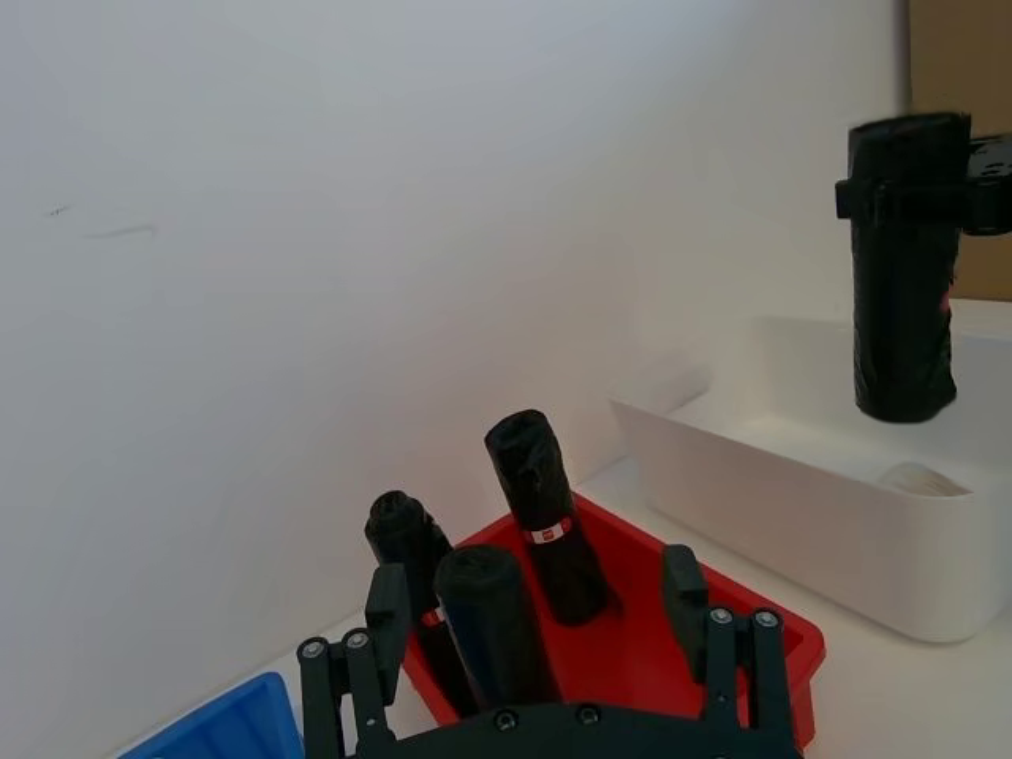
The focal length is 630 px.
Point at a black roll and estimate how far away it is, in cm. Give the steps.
Position in the image: (522, 443)
Opposite edges: (521, 529), (574, 508)
Apparent span = √((574 − 521)² + (529 − 508)²) = 57 px
Actual span ≈ 3.8 cm
Distance = focal length × actual span ÷ apparent span = 630 × 3.8 ÷ 57 = 42.0 cm
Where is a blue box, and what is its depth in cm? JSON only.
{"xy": [247, 723], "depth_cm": 38.0}
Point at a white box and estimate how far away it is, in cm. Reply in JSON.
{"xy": [873, 552], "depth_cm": 35.0}
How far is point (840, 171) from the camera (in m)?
0.730
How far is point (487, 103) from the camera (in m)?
0.509
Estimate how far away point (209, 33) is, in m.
0.409
